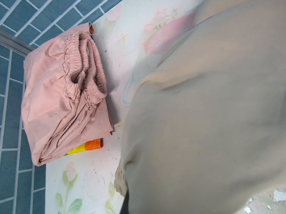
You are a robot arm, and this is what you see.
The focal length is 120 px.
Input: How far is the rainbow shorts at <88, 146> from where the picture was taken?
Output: Approximately 275 mm.
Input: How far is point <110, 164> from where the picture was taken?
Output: Approximately 258 mm.
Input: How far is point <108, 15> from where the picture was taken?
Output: Approximately 370 mm.
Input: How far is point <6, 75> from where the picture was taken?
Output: Approximately 388 mm.
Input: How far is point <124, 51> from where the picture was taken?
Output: Approximately 316 mm.
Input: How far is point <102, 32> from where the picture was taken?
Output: Approximately 365 mm.
